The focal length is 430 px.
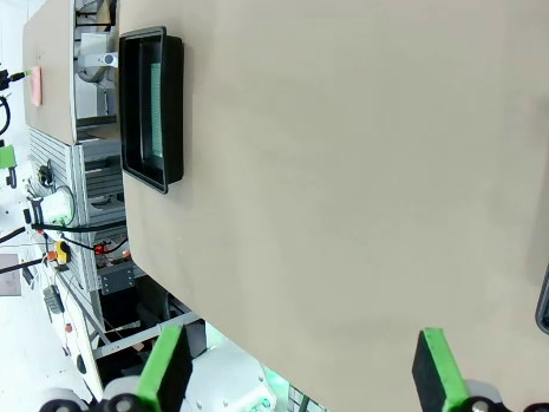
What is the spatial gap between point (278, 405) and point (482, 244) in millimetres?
527

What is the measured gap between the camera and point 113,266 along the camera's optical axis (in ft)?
5.653

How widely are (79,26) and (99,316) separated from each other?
1766mm

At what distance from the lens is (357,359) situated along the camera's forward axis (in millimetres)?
332

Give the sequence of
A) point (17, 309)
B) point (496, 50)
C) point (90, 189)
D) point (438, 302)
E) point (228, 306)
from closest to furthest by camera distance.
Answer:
point (496, 50), point (438, 302), point (228, 306), point (90, 189), point (17, 309)

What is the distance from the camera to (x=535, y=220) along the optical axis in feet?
0.680

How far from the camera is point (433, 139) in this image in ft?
0.816

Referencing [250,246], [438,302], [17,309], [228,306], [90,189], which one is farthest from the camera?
[17,309]

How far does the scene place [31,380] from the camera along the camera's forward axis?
2925 millimetres

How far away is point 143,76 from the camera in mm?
516

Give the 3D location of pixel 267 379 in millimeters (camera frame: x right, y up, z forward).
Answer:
(-14, -279, 648)

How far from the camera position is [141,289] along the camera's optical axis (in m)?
2.310

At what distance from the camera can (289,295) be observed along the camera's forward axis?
15.04 inches

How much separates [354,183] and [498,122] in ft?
0.381

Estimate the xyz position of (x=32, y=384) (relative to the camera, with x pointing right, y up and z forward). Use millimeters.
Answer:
(-2041, -1456, 2938)

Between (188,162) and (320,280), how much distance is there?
0.711 ft

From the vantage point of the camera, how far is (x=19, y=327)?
2793 mm

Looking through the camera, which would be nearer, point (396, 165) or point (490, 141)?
point (490, 141)

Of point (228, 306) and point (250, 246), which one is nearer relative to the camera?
point (250, 246)

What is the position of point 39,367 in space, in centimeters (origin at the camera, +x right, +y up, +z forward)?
(-195.8, -130.8, 297.3)

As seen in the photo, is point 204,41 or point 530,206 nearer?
point 530,206

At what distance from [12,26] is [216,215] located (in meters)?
2.955

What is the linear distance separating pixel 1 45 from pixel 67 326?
200.6 centimetres
